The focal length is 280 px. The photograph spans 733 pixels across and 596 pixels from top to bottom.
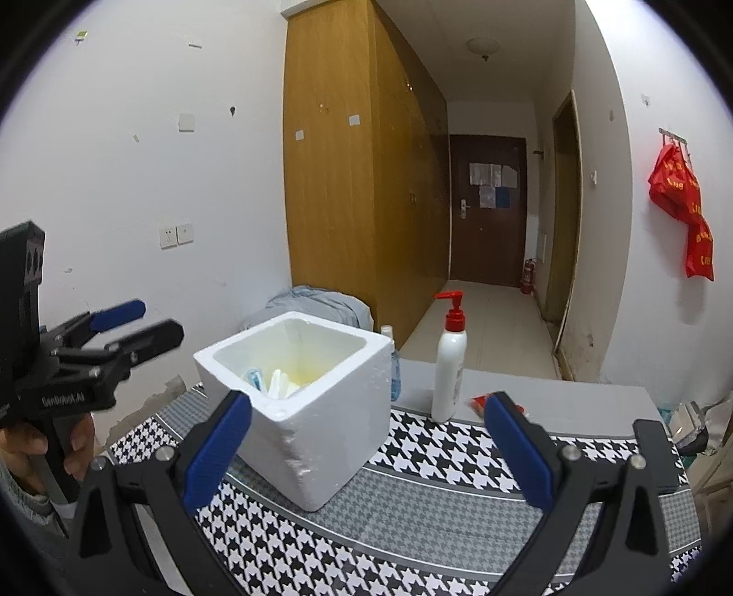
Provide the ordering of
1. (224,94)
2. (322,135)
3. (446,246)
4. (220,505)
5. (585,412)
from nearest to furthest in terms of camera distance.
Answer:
(220,505)
(585,412)
(224,94)
(322,135)
(446,246)

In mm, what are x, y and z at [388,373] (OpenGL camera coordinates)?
(26, -74, -334)

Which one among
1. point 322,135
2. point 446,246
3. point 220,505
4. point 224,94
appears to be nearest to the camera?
point 220,505

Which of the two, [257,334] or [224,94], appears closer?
[257,334]

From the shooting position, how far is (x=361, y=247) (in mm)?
1484

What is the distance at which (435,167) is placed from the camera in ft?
8.344

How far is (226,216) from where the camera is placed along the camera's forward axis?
1.210 metres

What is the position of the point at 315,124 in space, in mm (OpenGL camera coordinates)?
(-289, 1058, -1314)

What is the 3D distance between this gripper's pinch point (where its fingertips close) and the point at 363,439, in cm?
21.9

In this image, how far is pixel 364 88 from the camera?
112.9 cm

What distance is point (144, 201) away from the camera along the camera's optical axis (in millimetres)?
799

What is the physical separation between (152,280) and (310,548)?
45.02 inches

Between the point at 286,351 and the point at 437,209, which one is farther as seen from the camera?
the point at 437,209

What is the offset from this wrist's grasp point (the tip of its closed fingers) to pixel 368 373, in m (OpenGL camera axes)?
(0.000, -0.028, -0.163)

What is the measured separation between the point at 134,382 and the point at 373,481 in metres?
1.134

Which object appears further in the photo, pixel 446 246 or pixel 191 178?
pixel 446 246

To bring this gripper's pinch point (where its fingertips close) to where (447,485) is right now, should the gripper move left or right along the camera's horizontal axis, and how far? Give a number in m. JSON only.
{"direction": "right", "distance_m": 0.099}

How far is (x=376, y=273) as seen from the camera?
1.511m

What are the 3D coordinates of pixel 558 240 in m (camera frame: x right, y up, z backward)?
(1.803, 0.676, -2.142)

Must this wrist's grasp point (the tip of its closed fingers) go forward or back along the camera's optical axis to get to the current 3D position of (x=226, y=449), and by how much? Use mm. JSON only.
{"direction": "back", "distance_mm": 47}

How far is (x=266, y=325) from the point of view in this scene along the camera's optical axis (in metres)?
0.373

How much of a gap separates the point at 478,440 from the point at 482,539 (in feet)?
0.529

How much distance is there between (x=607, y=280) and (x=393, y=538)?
1.510m

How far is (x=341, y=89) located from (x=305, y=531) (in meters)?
1.739

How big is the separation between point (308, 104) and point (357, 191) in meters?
0.653

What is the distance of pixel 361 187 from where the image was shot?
1356 millimetres

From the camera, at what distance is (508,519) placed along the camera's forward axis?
0.744 feet
